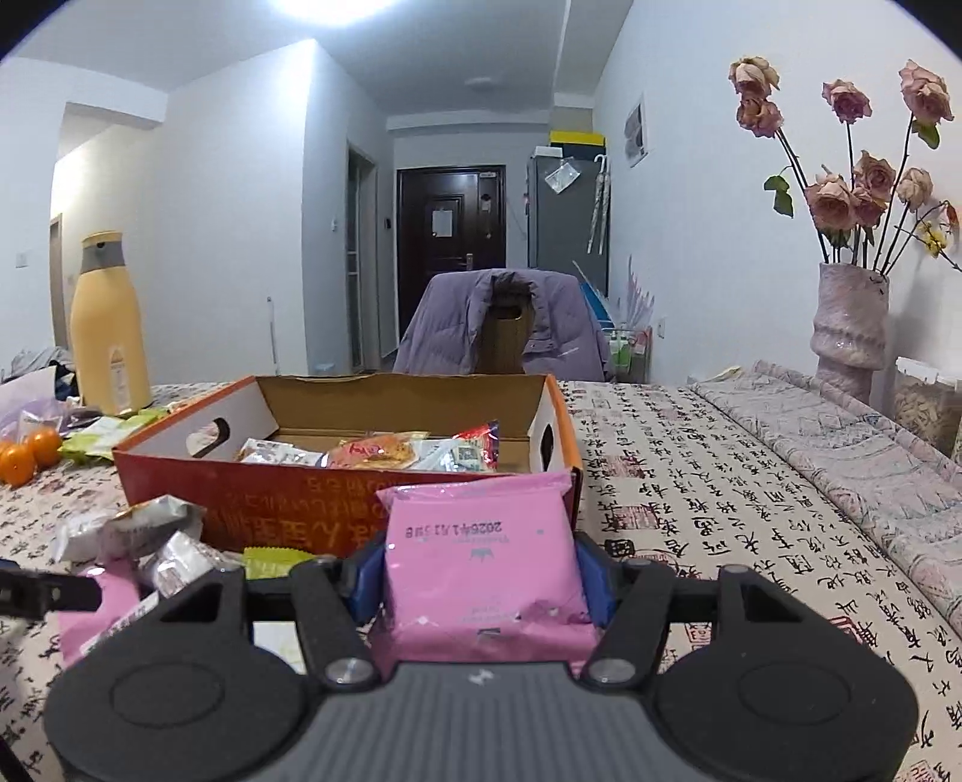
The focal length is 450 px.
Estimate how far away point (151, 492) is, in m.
0.255
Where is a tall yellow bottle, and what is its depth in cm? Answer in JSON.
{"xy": [108, 389], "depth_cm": 52.9}
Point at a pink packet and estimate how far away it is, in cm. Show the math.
Pixel: (482, 582)
Edge pixels: (386, 576), (578, 571)
Apparent size = sqrt((578 - 386)^2 + (576 - 571)^2) = 192 px
Physical size: about 5.3 cm
Depth = focal length * physical size / apparent size = 450 * 5.3 / 192 = 12.4 cm
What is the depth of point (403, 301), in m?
4.737
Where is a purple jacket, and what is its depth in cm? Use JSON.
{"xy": [566, 346], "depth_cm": 121.2}
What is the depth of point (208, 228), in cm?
244.2
